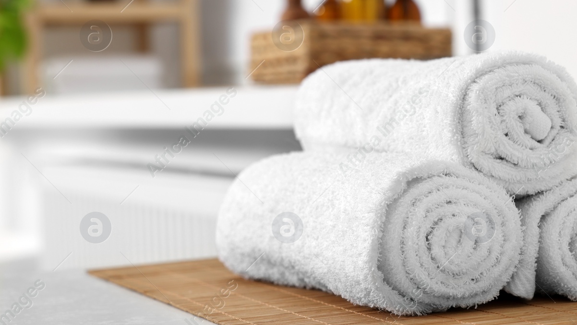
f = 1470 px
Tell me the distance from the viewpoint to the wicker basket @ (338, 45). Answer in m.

around 2.037 metres

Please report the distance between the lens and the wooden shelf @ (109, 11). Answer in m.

around 2.831 metres

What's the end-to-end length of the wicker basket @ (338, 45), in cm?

around 27.9 centimetres

